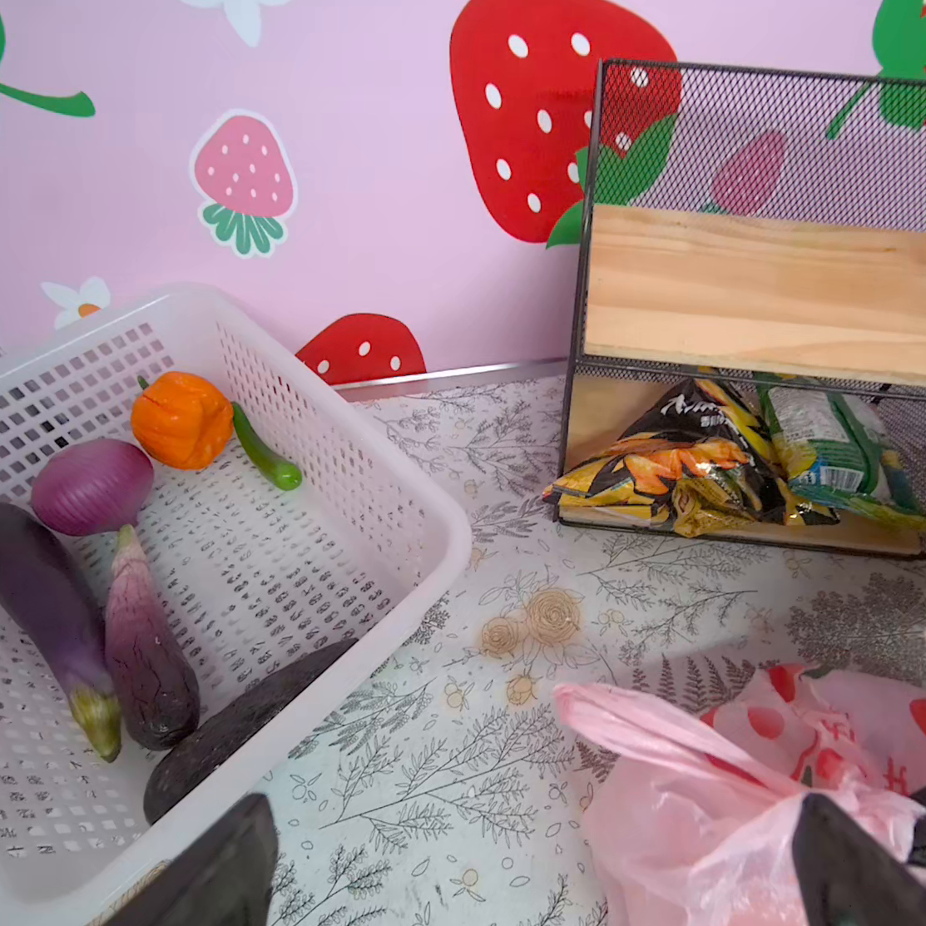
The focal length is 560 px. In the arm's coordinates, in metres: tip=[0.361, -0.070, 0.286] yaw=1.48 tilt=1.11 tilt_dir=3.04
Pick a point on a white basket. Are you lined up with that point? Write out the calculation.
White basket: pixel (325, 463)
Spot straight below the gripper: (527, 919)
Error right in the picture ≈ -0.151 m
Error up in the picture ≈ 0.259 m
Picture right, in the arm's axes = (cos(yaw), sin(yaw)) = (cos(1.48), sin(1.48)) = (0.091, 0.996)
Picture up, in the arm's axes = (-sin(yaw), cos(yaw)) = (-0.996, 0.091)
Move = error right × picture right + error up × picture up = -0.151 × (0.091, 0.996) + 0.259 × (-0.996, 0.091) = (-0.272, -0.127) m
Goal = tip + move = (0.361, -0.070) + (-0.272, -0.127) = (0.089, -0.197) m
Distance to move = √((-0.272)² + (-0.127)²) = 0.300 m
Lined up (within 0.02 m)? 0.300 ≥ 0.02, so no
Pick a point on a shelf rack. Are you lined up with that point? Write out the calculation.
Shelf rack: pixel (818, 290)
Spot straight below the gripper: (527, 919)
Error right in the picture ≈ 0.187 m
Error up in the picture ≈ 0.302 m
Picture right, in the arm's axes = (cos(yaw), sin(yaw)) = (cos(1.48), sin(1.48)) = (0.091, 0.996)
Picture up, in the arm's axes = (-sin(yaw), cos(yaw)) = (-0.996, 0.091)
Move = error right × picture right + error up × picture up = 0.187 × (0.091, 0.996) + 0.302 × (-0.996, 0.091) = (-0.284, 0.214) m
Goal = tip + move = (0.361, -0.070) + (-0.284, 0.214) = (0.077, 0.144) m
Distance to move = √((-0.284)² + 0.214²) = 0.356 m
Lined up (within 0.02 m)? 0.356 ≥ 0.02, so no
